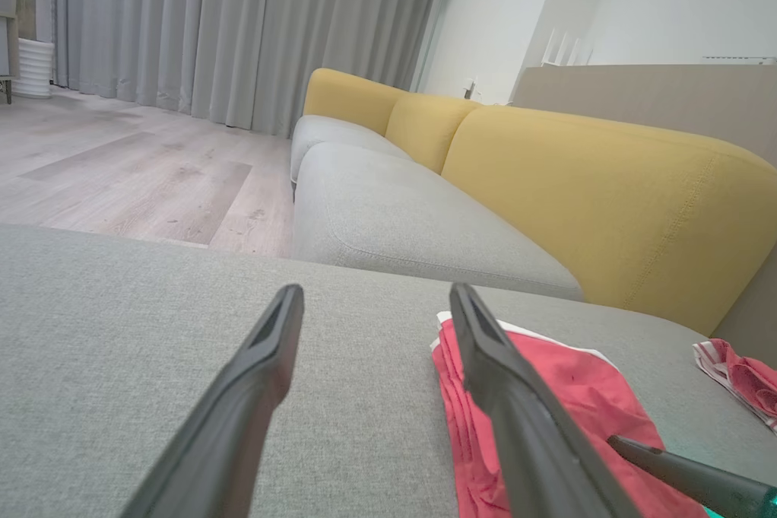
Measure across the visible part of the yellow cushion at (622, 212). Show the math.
Real span ≈ 109.2 cm
Opposite edges: (445, 163), (768, 253)
Apparent span = √((768 - 445)² + (253 - 163)²) = 335 px
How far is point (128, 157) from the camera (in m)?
1.757
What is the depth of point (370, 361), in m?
0.275
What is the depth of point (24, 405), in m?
0.181
